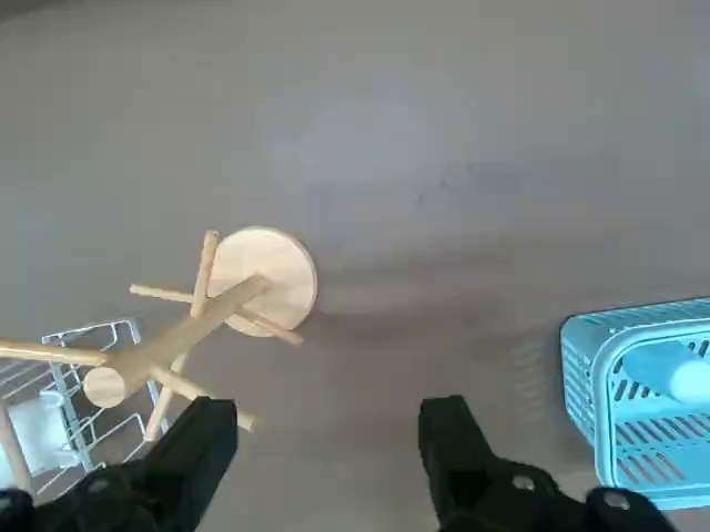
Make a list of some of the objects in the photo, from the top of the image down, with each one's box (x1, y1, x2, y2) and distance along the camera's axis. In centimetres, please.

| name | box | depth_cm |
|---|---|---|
| wooden mug tree | [0, 227, 317, 441] | 55.3 |
| light blue plastic basket | [561, 298, 710, 510] | 54.2 |
| white wire dish rack | [0, 318, 158, 502] | 48.4 |
| light blue cup | [623, 341, 710, 405] | 50.5 |

